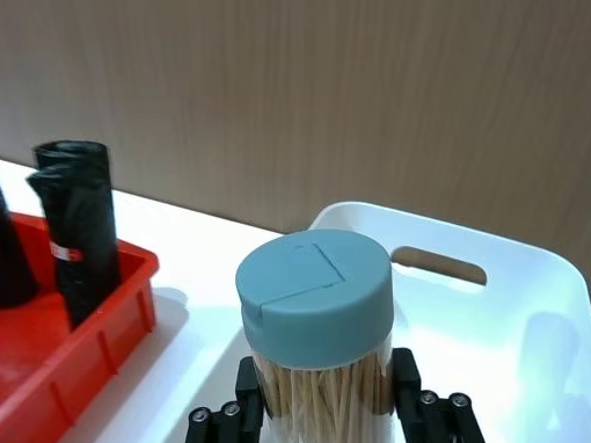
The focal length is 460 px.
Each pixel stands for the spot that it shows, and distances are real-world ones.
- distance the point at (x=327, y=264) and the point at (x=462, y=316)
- 11.2 in
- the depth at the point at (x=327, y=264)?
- 5.3 in
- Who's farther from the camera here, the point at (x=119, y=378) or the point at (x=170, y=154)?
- the point at (x=170, y=154)
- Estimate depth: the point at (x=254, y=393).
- 5.7 in
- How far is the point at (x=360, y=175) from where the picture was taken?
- 17.7 in
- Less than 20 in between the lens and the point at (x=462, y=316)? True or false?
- true
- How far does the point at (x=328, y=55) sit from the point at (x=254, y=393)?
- 12.8 in
